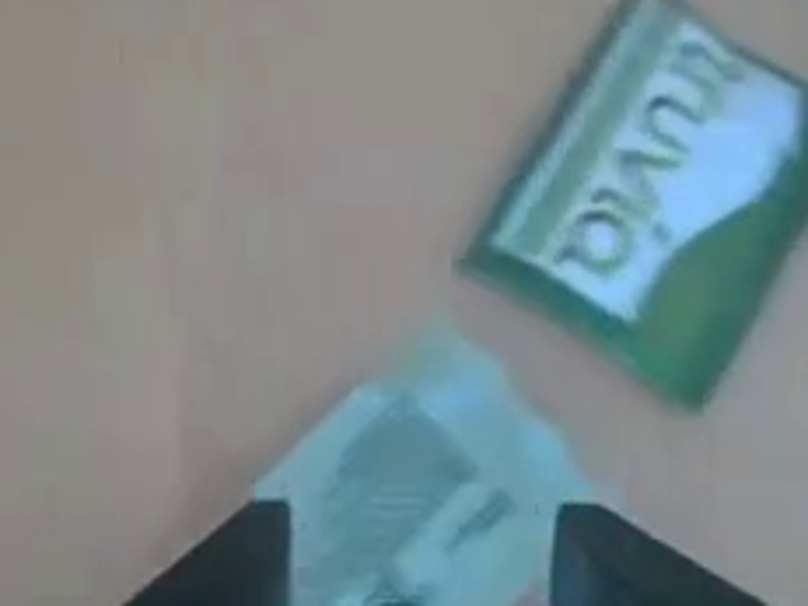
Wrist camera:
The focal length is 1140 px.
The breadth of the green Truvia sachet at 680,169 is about 0.039 meters.
